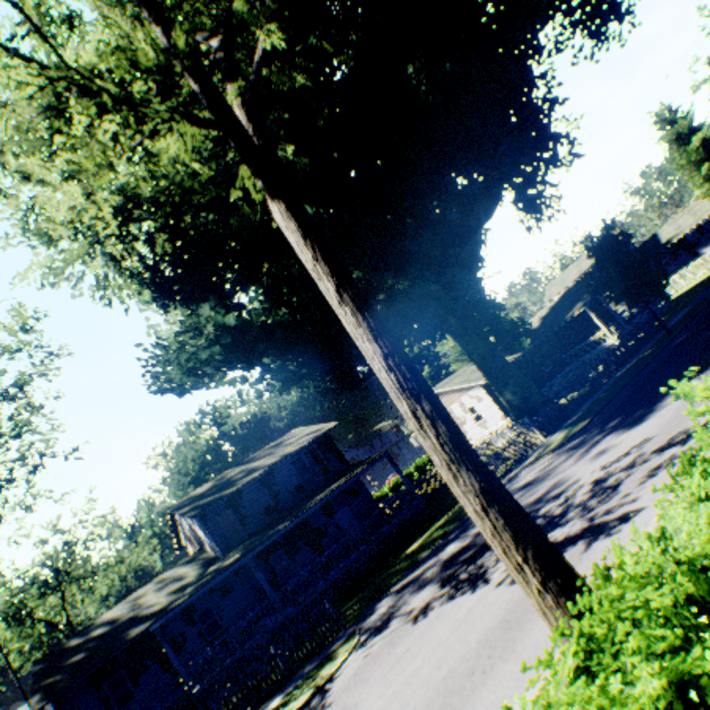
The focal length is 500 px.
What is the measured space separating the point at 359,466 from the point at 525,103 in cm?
2452

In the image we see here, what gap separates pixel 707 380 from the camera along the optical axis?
5.25 m

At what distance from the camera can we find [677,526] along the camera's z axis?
4.65 metres

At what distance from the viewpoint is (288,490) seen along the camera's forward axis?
32.2 m

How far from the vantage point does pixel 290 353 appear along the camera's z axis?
75.3 ft

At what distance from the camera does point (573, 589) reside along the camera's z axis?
23.6 ft

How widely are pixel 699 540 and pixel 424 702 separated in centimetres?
769

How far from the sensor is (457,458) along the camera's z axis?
7724mm

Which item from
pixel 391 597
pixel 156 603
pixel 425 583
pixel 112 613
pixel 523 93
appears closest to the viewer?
pixel 425 583

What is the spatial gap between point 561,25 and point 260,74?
2408 centimetres

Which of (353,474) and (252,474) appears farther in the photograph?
(252,474)

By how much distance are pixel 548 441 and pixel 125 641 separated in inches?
918

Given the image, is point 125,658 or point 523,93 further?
point 523,93

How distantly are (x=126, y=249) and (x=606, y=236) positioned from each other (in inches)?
1080

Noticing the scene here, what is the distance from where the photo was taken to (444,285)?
30.0 meters

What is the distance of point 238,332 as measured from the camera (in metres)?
23.6

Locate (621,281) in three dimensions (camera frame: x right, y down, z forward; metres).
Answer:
(15.98, -4.42, 30.91)

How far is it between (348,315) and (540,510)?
35.8 ft

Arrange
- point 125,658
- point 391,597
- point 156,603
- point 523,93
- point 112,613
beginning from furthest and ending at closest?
point 523,93, point 112,613, point 156,603, point 125,658, point 391,597

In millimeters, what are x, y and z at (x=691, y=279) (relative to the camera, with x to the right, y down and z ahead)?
(34413, -7670, 52718)

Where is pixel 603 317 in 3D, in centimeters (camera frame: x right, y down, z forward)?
(2468, -370, 5093)

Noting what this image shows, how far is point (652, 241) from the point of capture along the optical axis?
62283 mm
